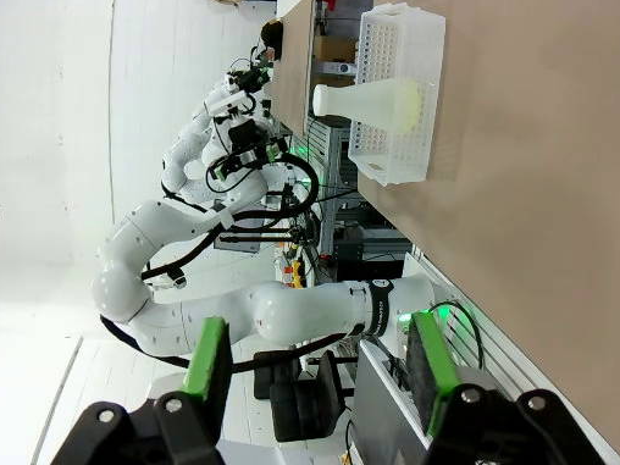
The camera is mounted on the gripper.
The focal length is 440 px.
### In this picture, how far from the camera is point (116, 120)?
Around 3.95 m.

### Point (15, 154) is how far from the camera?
Depth: 3.75 m.

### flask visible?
yes

